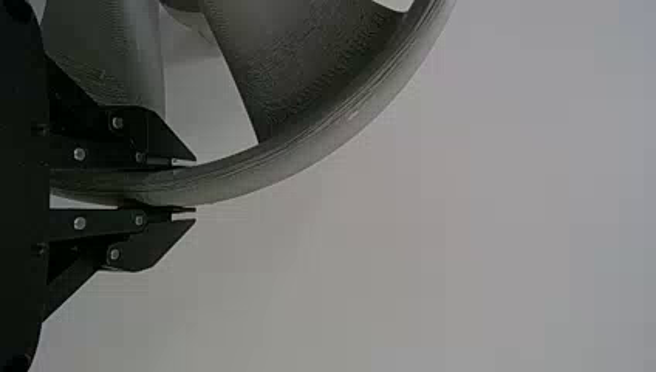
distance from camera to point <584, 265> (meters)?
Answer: Looks like 0.253 meters.
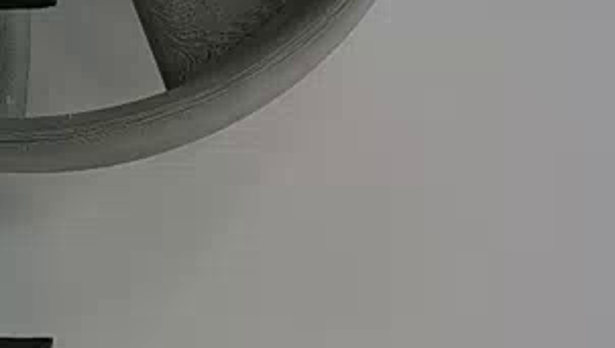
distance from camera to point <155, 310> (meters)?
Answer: Looks like 0.221 meters.
